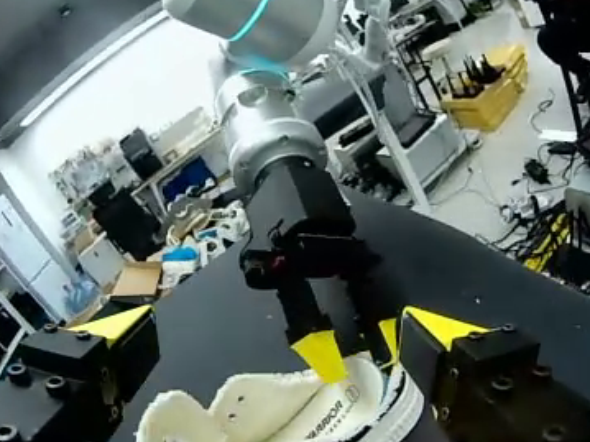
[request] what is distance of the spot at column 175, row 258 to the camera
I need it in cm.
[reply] ~150.5 cm
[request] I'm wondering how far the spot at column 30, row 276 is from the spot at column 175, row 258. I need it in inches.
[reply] ~115.7 in
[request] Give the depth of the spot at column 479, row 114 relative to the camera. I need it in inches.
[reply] ~74.2 in
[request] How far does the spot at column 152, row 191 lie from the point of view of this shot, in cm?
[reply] ~415.1 cm
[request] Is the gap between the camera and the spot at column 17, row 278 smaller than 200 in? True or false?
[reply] true
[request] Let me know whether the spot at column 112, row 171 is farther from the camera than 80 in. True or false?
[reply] true
